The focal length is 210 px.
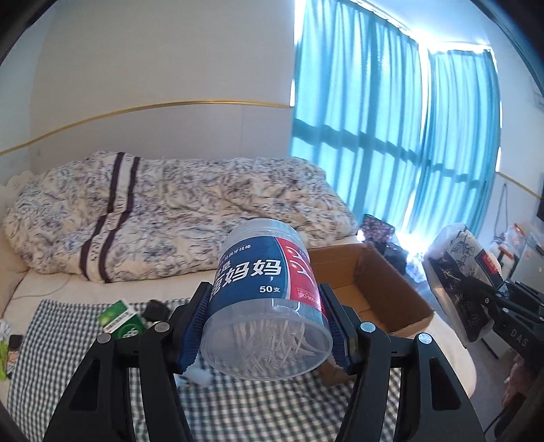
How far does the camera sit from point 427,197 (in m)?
1.76

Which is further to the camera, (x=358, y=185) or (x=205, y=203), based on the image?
(x=358, y=185)

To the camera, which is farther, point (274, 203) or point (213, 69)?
point (213, 69)

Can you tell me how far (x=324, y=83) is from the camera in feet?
3.98

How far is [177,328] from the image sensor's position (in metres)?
0.07

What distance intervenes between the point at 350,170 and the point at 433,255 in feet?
5.47

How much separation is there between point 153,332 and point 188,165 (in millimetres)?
1004

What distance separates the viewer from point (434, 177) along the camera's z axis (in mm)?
1634

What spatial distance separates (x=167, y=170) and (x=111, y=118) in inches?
24.55

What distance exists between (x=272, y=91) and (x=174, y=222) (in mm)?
1034

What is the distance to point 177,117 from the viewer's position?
105.6 cm

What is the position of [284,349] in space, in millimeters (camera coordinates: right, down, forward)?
(9, 49, 79)

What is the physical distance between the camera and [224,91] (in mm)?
1062

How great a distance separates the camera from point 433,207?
67.00 inches

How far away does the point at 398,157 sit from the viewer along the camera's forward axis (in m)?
1.67

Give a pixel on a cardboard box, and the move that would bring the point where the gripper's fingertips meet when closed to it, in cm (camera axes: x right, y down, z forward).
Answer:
(367, 285), offset (29.0, 11.1, 39.0)

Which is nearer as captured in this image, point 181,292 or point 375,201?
point 181,292

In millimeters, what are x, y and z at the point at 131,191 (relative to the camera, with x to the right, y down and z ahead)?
(-603, -189, 810)

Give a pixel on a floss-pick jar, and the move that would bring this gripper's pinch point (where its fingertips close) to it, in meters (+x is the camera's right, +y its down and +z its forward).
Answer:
(267, 299), offset (0.002, -0.010, -0.053)
